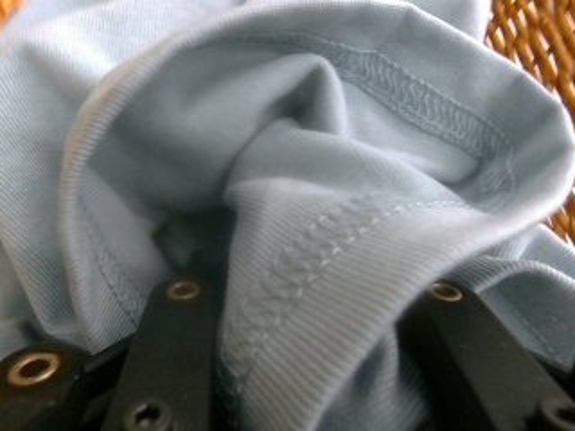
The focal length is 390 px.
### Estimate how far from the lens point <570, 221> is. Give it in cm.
About 14.6 cm from the camera.

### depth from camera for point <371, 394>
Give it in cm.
Roughly 6.3 cm from the viewpoint.

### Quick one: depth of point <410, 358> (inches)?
2.7 in or so.

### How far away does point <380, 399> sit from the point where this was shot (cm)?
Roughly 6.3 cm.

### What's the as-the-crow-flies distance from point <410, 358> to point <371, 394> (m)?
It comes to 0.011 m.

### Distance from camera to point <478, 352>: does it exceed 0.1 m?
No

